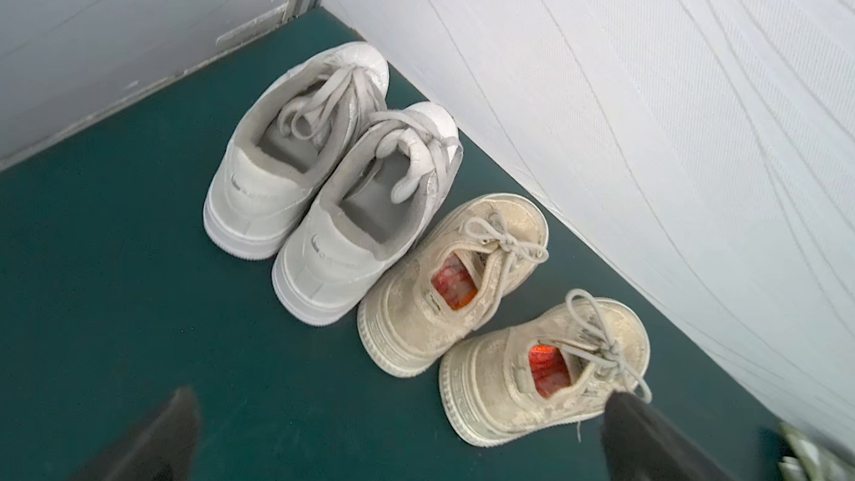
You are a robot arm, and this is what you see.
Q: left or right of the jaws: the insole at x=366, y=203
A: Left.
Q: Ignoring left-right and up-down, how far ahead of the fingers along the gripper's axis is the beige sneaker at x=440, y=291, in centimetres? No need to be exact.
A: ~19 cm.
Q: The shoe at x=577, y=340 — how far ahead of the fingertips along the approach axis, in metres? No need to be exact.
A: ~0.19 m.
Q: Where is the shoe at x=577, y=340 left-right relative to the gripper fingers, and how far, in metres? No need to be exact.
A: Right: 0.14 m.
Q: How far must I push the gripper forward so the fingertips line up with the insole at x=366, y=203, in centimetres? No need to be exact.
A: ~22 cm.
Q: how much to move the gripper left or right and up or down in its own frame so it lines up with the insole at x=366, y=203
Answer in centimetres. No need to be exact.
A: Left: 3 cm / down: 7 cm.
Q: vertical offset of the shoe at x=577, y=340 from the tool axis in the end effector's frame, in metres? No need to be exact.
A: Down: 0.17 m.
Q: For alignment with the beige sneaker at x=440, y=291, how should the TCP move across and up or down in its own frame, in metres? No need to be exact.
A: Right: 0.03 m / down: 0.13 m.
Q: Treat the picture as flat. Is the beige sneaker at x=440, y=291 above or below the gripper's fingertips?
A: Above.
